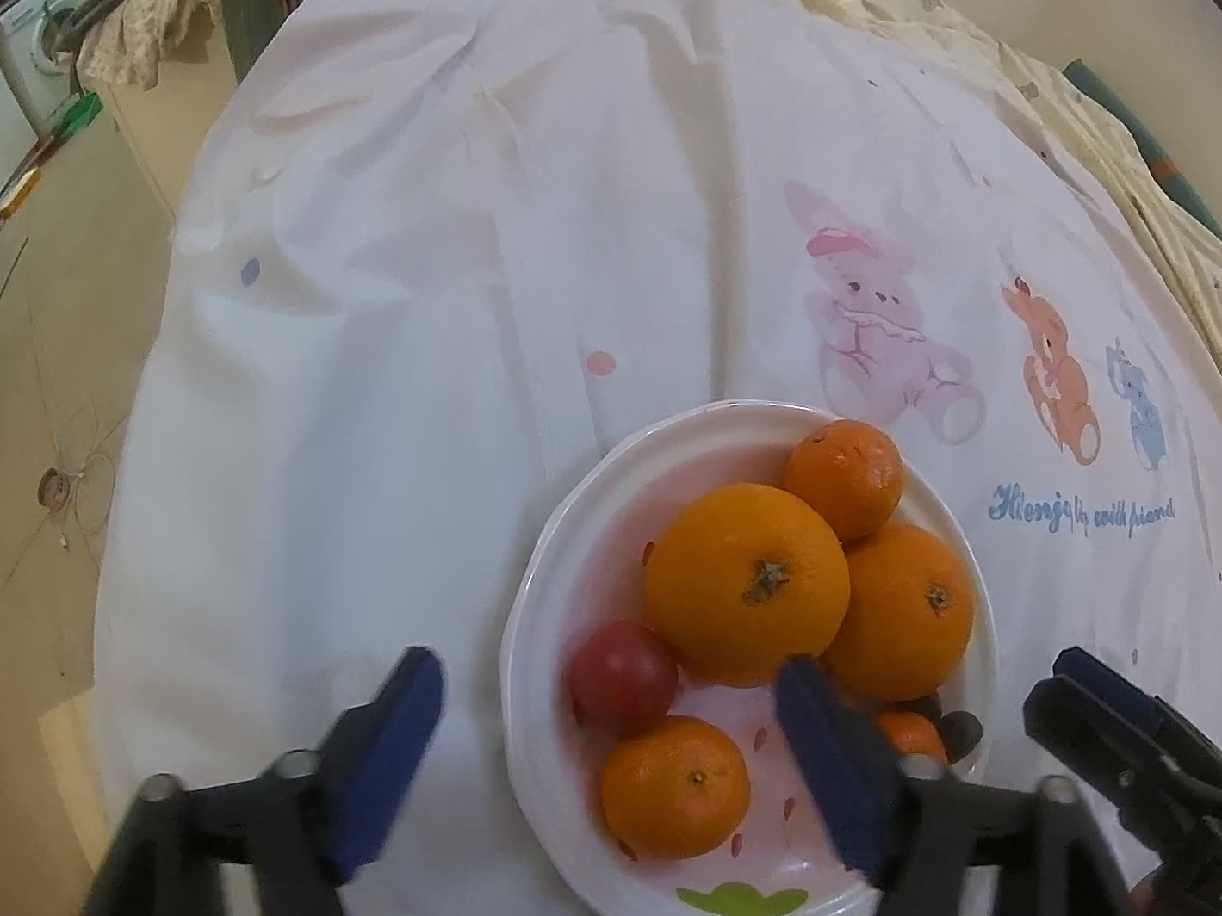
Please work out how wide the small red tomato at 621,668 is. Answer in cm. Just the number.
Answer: 3.1
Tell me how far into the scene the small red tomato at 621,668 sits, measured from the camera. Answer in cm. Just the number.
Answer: 14.2
